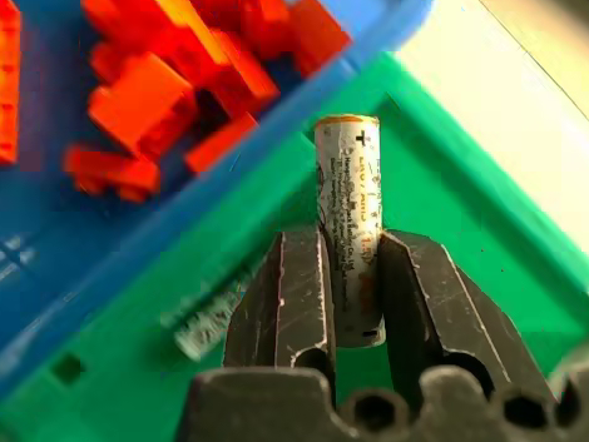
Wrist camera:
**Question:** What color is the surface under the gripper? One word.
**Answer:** Green

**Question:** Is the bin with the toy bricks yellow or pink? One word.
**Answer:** Blue

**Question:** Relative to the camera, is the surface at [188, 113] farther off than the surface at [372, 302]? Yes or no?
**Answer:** Yes

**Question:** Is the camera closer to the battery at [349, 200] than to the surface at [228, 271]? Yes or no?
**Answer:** Yes

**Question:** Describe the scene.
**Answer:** A dark gripper holds a worn, whitish battery above a green tray. Another whitish cylinder lies blurred in the tray. Beside it is a blue bin containing red and orange toy bricks.

